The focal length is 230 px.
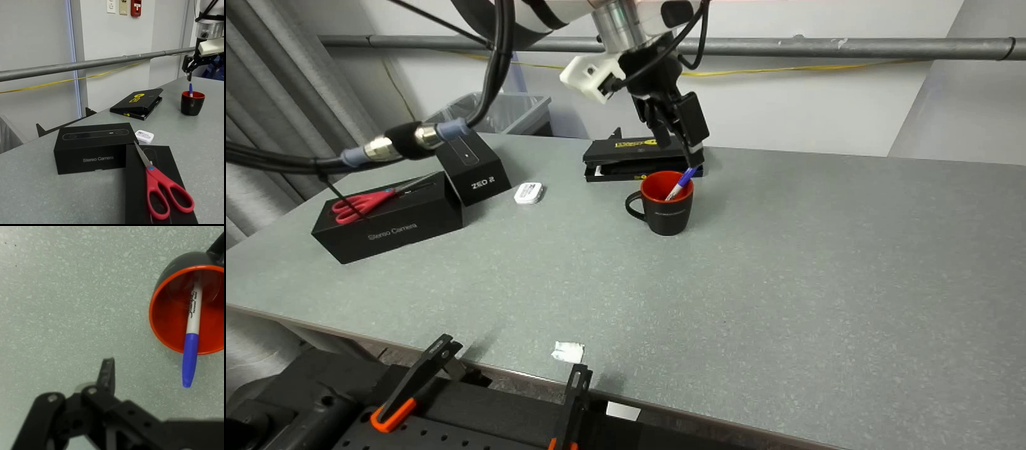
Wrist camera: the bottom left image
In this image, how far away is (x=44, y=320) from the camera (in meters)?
0.35

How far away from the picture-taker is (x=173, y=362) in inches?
13.55

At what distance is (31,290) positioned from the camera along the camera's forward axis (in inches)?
12.90

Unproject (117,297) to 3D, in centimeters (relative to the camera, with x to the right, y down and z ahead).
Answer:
(0.8, -5.4, 30.3)

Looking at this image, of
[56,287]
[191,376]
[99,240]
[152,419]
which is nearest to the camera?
[152,419]

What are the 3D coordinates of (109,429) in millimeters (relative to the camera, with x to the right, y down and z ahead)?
(-1, 39, 96)

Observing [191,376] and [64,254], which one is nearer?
[191,376]

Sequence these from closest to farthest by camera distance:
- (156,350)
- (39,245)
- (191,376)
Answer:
1. (191,376)
2. (39,245)
3. (156,350)

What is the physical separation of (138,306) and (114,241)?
0.09 metres

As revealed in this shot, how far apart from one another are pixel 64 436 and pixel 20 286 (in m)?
0.27

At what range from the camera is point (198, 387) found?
1.184ft

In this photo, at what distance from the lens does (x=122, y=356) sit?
35.9 cm

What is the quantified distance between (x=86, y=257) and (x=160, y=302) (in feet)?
0.37

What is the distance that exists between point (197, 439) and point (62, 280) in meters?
0.27

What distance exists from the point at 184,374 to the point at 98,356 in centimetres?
18.6

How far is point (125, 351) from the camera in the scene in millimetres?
352

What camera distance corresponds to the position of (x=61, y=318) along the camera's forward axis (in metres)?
0.34

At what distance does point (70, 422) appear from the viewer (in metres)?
0.11

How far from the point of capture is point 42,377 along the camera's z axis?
0.43 metres

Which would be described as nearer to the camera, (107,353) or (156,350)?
(156,350)

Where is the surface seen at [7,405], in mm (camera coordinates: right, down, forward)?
(-220, 143, 501)

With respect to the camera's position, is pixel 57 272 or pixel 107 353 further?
pixel 107 353
